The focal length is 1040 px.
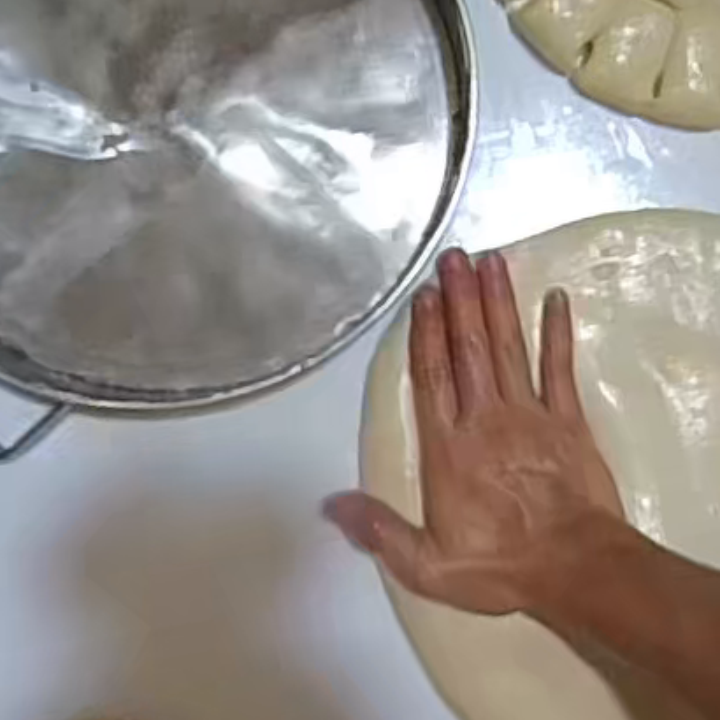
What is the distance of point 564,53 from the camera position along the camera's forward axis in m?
0.560

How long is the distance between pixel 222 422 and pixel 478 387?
0.455 ft

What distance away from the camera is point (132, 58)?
1.866ft

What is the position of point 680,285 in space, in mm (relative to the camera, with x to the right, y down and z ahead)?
(176, -41, 552)

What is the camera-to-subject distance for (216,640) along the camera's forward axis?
582 mm

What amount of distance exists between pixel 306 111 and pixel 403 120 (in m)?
0.054

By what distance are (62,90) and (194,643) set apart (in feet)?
0.997

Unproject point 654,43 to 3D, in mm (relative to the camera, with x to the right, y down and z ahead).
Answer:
(163, -177, 551)

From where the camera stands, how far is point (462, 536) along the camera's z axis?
0.531 meters

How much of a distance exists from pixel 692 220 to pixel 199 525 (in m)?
0.314

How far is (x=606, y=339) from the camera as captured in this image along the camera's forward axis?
0.560 metres

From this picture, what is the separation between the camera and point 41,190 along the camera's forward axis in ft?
1.909

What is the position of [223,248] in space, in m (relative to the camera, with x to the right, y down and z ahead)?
(-0.073, -0.063, 0.582)

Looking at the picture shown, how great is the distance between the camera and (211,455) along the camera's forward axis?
57.7 cm

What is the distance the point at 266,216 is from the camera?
1.904 feet

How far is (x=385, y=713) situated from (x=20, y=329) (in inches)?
11.17

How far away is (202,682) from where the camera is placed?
0.585m

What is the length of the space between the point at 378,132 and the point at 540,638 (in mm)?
288
